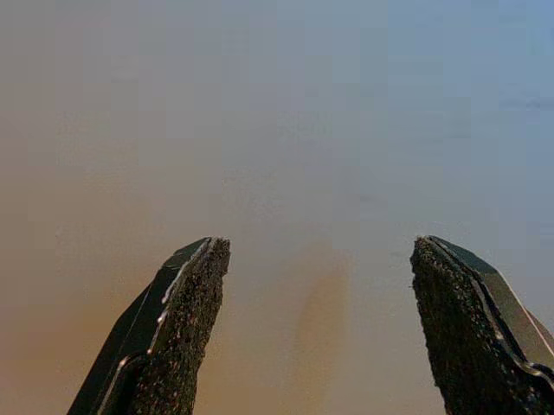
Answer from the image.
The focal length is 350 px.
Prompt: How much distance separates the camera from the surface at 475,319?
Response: About 7.4 cm.

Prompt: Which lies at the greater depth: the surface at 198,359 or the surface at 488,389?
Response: The surface at 198,359.

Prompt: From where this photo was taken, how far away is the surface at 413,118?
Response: About 13.9 cm.

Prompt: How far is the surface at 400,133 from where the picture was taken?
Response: About 14.1 cm.

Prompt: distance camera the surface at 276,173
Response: About 14.7 cm.

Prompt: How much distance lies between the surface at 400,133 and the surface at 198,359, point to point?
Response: About 11.0 cm.

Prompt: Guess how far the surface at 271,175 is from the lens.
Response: About 14.7 cm.

